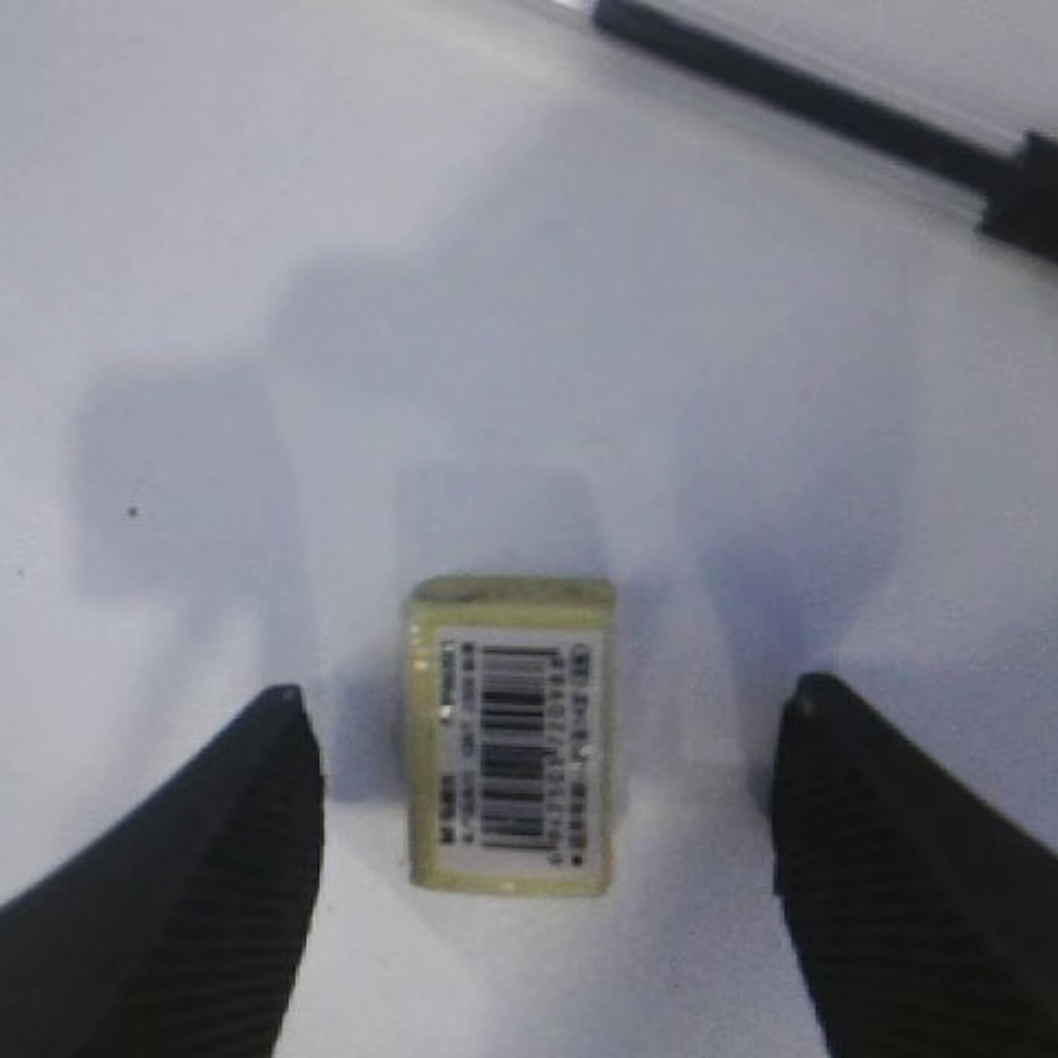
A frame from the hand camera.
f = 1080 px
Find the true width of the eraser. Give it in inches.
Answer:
around 0.9 inches
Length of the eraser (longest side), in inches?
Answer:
around 1.3 inches
